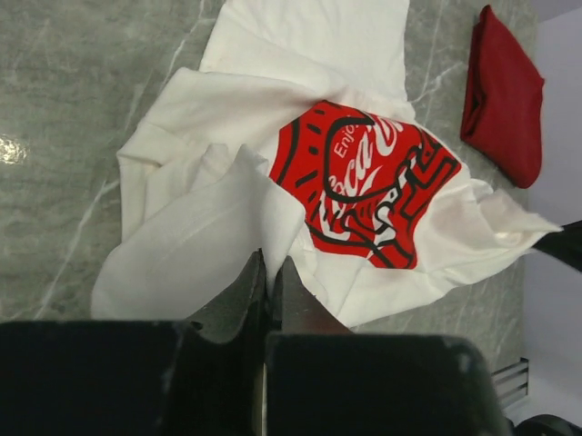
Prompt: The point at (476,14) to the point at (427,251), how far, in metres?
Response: They're about 0.393 m apart.

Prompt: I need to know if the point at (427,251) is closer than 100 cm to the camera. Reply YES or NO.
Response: YES

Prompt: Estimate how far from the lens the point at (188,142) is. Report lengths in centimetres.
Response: It's about 25.4 cm away.

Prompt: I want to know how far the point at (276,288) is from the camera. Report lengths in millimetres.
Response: That's 105 mm.

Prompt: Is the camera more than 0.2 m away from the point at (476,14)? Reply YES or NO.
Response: YES

